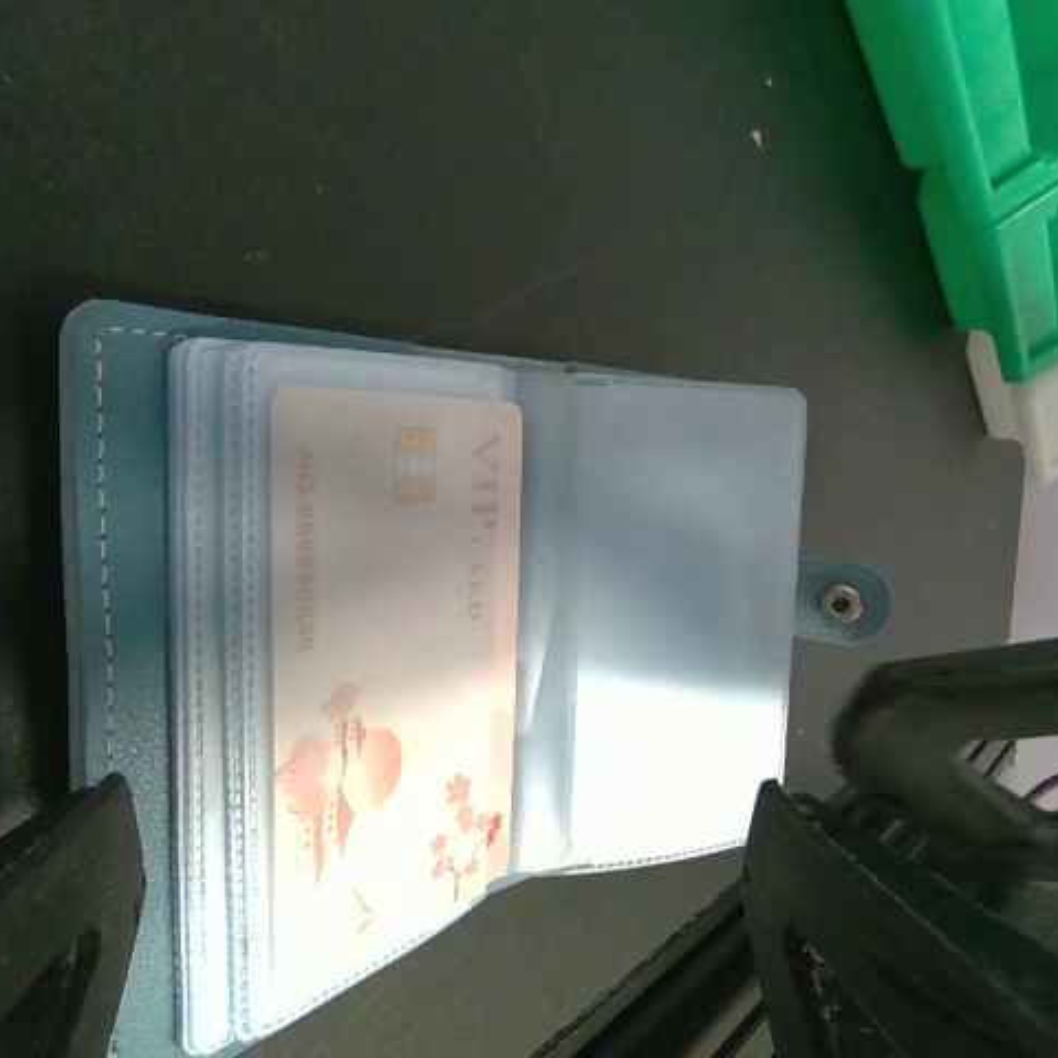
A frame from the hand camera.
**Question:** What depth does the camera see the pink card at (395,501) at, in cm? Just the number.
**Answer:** 12.9

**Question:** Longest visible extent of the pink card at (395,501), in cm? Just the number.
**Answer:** 8.6

